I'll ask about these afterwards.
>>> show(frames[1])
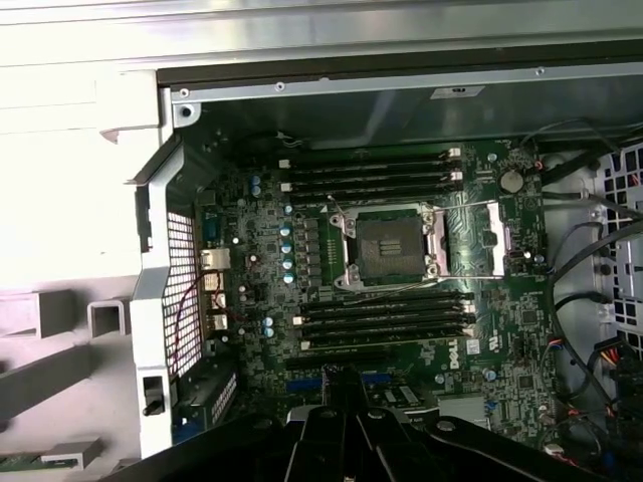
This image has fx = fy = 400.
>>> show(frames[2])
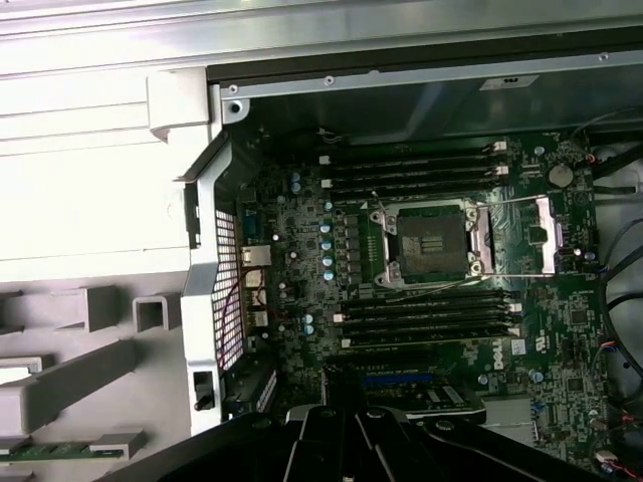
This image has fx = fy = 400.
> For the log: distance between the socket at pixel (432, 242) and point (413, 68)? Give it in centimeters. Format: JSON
{"value_cm": 17.5}
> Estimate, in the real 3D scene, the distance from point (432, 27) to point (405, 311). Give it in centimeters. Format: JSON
{"value_cm": 26.1}
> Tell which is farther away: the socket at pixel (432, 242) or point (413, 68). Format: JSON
{"value": "socket at pixel (432, 242)"}
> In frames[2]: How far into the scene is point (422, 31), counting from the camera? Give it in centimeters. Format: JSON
{"value_cm": 36.4}
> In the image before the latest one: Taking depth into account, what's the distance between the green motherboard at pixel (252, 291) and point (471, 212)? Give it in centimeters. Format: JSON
{"value_cm": 20.8}
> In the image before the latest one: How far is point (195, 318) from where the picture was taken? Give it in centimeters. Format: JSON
{"value_cm": 30.1}
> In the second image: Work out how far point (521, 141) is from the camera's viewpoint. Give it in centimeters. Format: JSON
{"value_cm": 34.4}
